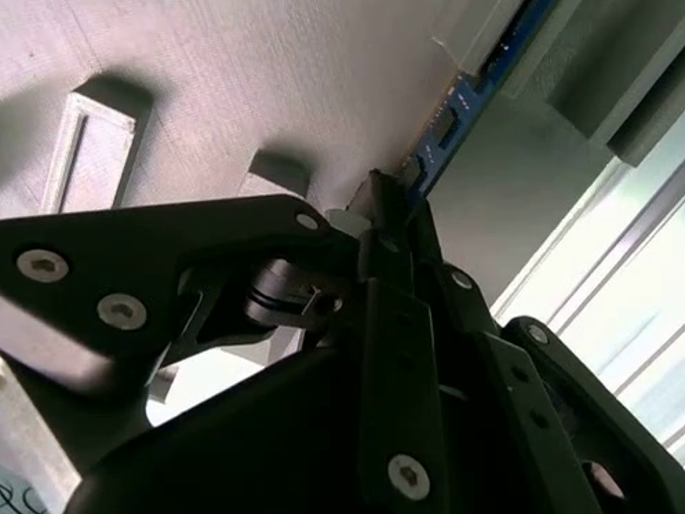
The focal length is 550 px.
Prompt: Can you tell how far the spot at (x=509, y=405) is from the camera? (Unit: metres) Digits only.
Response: 0.083

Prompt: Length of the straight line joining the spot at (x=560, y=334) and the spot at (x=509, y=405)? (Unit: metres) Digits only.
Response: 0.121

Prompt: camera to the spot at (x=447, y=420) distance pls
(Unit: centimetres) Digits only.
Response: 8.7

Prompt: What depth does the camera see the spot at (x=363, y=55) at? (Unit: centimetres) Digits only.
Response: 13.7

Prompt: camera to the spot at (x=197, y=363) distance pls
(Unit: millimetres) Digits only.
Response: 205

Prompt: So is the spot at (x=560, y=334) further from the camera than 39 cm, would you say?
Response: No

